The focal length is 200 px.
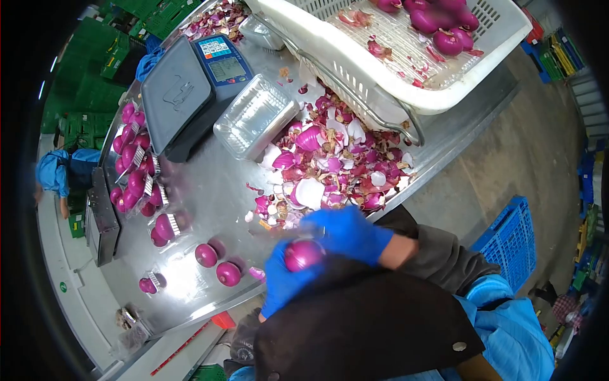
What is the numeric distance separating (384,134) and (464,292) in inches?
13.87

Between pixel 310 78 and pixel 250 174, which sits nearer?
pixel 310 78

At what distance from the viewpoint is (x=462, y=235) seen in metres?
1.440

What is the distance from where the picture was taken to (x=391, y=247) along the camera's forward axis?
28.9cm

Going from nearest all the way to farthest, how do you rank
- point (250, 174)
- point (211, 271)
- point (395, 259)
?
point (395, 259) → point (250, 174) → point (211, 271)

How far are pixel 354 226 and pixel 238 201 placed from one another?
1.143ft

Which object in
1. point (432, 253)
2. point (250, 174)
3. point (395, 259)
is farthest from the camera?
point (250, 174)

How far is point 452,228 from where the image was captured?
1403 mm

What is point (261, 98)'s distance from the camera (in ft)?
1.371

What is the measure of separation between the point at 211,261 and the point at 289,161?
0.379 meters

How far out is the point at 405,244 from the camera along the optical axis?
0.946 ft

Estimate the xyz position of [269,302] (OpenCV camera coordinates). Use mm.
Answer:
(-85, 183, 281)

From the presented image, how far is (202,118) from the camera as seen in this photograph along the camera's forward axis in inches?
15.93

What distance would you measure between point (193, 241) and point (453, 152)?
0.816m

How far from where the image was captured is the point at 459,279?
0.216m

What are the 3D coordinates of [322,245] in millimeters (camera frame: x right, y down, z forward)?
(3, 90, 325)

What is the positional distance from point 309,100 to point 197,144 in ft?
1.241

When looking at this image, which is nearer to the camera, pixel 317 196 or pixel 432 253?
pixel 432 253

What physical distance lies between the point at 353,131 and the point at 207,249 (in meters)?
0.501

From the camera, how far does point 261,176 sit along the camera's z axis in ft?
1.576

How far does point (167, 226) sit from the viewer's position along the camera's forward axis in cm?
48.4

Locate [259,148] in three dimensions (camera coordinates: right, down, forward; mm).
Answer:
(-140, -100, 426)
